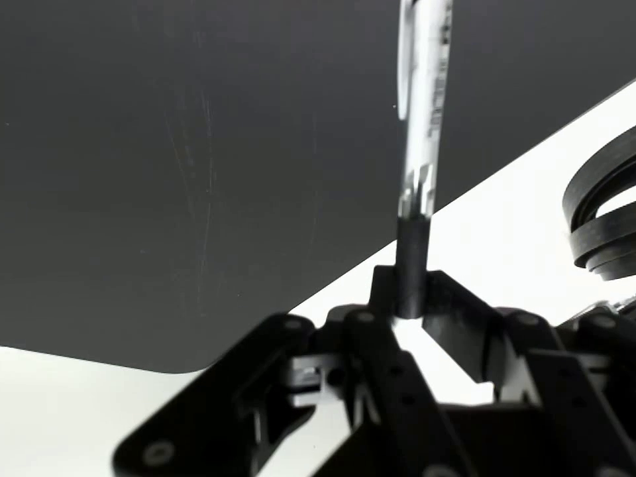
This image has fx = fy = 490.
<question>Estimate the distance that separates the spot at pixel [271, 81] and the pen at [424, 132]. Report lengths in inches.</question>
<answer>~8.6 inches</answer>
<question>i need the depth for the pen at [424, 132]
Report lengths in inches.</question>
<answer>~5.6 inches</answer>
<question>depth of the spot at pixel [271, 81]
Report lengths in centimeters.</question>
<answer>~33.7 centimeters</answer>
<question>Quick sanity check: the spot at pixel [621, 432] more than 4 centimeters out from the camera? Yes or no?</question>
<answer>yes</answer>
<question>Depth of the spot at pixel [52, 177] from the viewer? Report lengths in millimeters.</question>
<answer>~394 millimeters</answer>
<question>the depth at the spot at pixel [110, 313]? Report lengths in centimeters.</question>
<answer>~59.0 centimeters</answer>
